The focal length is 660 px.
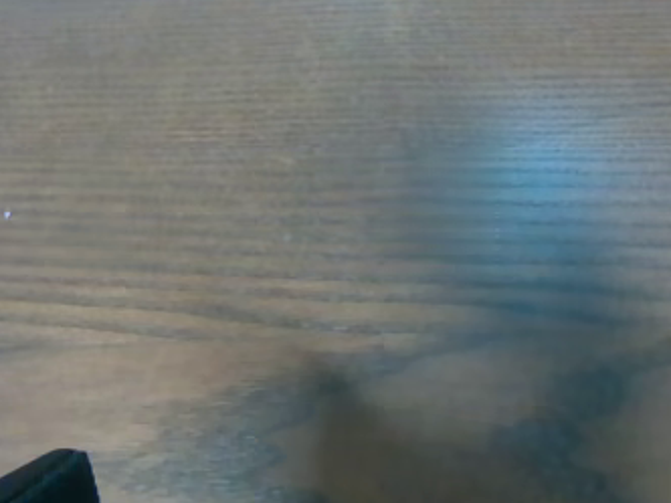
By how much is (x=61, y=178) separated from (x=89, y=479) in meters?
0.167

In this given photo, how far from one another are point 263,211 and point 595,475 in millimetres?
132

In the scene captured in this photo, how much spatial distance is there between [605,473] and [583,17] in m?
0.170

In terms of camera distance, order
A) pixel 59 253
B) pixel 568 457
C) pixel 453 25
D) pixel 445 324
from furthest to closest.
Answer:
pixel 453 25 → pixel 59 253 → pixel 445 324 → pixel 568 457

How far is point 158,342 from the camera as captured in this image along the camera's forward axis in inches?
8.28

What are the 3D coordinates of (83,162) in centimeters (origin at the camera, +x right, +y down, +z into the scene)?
(-9.1, -3.2, 24.6)

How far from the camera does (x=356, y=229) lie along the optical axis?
21.9cm

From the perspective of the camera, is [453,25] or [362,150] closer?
[362,150]

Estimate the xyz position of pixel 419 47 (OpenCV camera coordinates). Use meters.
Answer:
(0.033, -0.078, 0.251)

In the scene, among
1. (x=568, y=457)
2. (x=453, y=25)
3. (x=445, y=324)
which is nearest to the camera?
(x=568, y=457)

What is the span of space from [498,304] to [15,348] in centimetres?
15.3

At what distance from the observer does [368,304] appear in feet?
0.677

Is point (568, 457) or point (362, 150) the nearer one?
point (568, 457)

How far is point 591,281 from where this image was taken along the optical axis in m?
0.199

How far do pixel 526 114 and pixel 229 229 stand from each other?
112mm

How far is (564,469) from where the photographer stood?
0.578ft

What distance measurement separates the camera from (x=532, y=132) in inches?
8.92

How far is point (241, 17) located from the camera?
26.9cm

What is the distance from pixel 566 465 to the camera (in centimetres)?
17.7

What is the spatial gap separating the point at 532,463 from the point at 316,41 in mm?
174

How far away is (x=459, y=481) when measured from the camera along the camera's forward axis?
17.9cm

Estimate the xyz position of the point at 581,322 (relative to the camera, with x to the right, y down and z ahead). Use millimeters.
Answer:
(75, 22, 194)

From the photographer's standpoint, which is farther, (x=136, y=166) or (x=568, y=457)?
(x=136, y=166)
